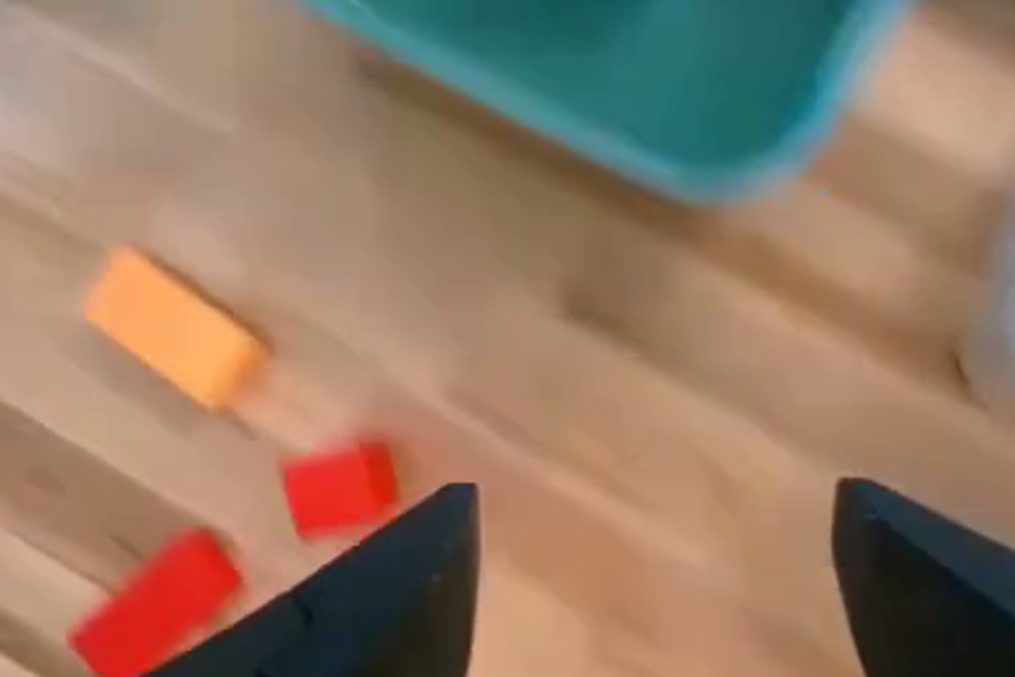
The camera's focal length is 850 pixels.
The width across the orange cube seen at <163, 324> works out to 32 millimeters.
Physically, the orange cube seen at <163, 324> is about 66 millimeters in length.
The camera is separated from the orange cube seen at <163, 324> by 312 millimeters.
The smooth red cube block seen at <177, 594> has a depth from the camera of 313 millimeters.
